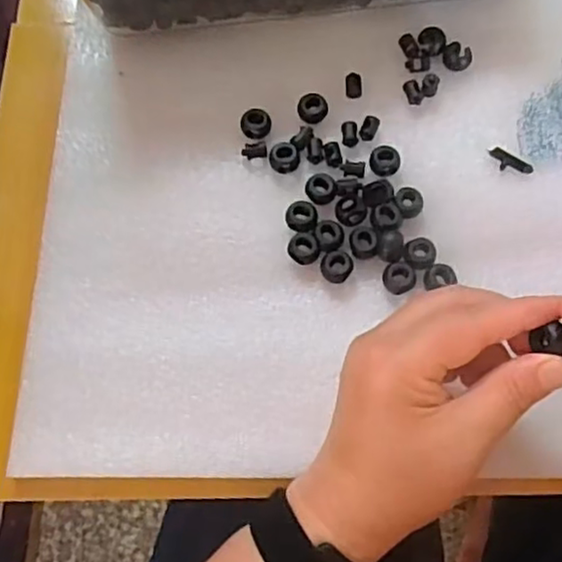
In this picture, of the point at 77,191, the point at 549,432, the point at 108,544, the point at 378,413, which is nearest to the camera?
the point at 378,413

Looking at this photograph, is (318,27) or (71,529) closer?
(318,27)

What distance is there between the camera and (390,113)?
40.1cm

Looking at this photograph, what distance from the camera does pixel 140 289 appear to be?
37.4 centimetres

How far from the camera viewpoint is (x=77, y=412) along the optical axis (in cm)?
35.3

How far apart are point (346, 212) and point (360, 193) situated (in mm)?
15

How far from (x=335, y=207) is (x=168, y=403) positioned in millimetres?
139

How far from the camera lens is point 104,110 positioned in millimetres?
411

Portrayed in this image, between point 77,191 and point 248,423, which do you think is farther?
point 77,191

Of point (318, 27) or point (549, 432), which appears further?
point (318, 27)

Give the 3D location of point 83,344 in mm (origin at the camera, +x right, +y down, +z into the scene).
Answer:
(-105, 33, 364)

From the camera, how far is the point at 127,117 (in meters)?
0.406

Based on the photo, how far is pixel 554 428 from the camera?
35.0 centimetres

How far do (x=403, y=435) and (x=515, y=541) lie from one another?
0.232 meters

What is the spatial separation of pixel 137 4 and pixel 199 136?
0.271 ft

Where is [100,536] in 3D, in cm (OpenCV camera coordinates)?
(-21.0, 29.8, 80.4)

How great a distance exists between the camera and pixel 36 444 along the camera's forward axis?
0.350 meters

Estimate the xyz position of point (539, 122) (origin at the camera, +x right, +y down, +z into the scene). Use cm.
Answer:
(15.4, -9.5, 39.5)

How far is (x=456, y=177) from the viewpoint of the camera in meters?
0.390

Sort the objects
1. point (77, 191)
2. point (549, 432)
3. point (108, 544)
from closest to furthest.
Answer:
point (549, 432)
point (77, 191)
point (108, 544)

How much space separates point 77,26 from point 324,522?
33.5cm

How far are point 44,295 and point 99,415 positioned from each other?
2.95 inches

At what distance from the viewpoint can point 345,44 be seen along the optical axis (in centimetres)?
41.5
